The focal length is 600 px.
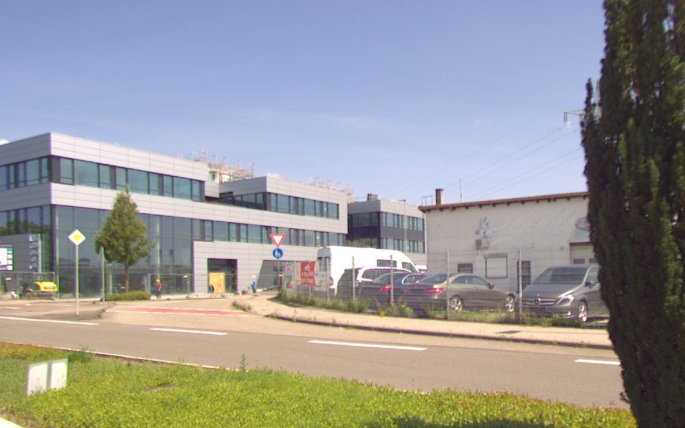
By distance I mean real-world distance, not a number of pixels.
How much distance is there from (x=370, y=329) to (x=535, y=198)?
23.6 metres

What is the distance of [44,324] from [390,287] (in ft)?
38.1

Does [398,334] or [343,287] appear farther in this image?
[343,287]

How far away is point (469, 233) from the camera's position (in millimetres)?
39008

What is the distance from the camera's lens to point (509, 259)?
37.2 meters

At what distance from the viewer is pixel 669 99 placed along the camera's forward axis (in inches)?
140

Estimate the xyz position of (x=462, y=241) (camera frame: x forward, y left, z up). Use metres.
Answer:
(39.22, -7.96, -1.75)

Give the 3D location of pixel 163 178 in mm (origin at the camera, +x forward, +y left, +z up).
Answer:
(66685, 18918, 3555)

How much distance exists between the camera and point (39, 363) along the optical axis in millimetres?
10946

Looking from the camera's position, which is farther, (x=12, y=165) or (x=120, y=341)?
(x=12, y=165)

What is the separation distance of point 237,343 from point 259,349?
1.47m

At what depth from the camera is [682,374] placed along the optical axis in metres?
7.80

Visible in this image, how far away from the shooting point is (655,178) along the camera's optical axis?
3.15 metres

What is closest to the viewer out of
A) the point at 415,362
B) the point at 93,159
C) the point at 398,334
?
the point at 415,362

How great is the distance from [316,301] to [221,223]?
1954 inches

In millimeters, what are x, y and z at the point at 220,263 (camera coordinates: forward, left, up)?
(73138, 14411, -5845)

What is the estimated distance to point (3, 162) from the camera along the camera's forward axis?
61.6m

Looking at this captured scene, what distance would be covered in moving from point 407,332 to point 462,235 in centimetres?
2562

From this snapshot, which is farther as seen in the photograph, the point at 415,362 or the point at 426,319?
the point at 426,319

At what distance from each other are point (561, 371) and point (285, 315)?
1576 cm

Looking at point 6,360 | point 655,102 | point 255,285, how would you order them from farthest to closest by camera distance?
point 255,285 → point 6,360 → point 655,102

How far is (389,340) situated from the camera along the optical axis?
1366cm

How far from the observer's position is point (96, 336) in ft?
53.5
